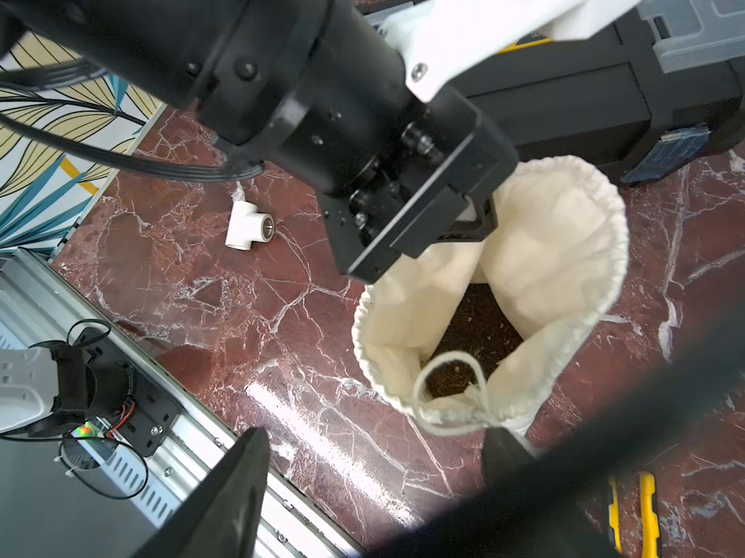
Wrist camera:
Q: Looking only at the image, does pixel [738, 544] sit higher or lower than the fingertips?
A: In the image, pixel [738, 544] appears lower than the fingertips.
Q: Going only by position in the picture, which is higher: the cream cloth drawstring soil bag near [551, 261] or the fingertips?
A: The cream cloth drawstring soil bag near [551, 261] is higher in the picture.
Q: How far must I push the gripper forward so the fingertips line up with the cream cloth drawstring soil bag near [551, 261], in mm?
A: Roughly 105 millimetres ahead of the tips.
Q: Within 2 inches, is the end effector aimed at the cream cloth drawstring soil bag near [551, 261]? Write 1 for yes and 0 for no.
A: 0
